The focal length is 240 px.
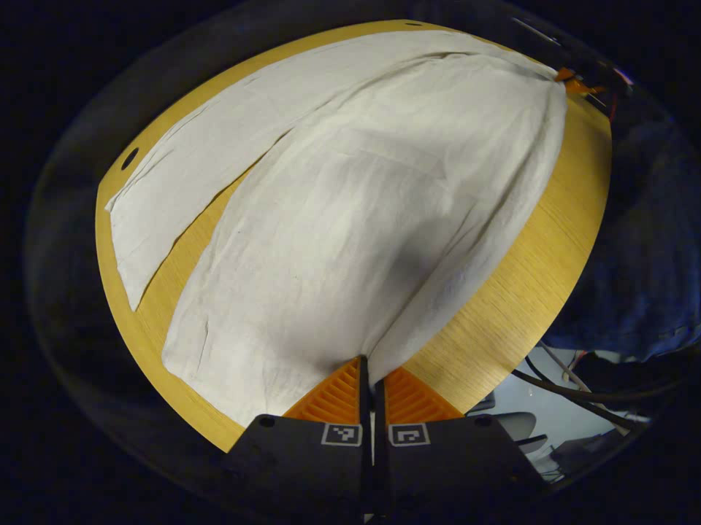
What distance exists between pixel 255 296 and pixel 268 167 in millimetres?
103

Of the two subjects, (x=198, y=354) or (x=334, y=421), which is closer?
(x=334, y=421)

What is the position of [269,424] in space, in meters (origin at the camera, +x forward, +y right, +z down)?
(0.064, -0.033, 0.069)

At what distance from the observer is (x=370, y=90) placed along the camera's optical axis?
5.94 inches

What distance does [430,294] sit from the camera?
0.12m

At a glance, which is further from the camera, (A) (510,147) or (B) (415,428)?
(A) (510,147)

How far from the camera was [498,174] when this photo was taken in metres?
0.12

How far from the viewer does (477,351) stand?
116mm

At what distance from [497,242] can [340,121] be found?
149mm

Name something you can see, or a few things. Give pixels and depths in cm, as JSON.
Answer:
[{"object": "round wooden table", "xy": [518, 292], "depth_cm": 11.6}]

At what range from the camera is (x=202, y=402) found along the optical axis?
0.13 m

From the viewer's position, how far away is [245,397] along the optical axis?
5.09 inches

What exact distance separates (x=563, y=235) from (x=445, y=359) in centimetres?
13.1

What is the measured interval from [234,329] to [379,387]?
10.0 cm

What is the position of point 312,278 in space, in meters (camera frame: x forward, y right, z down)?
(0.133, -0.022, 0.010)

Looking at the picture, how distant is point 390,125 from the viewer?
143mm

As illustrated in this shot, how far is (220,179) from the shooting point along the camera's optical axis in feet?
0.54
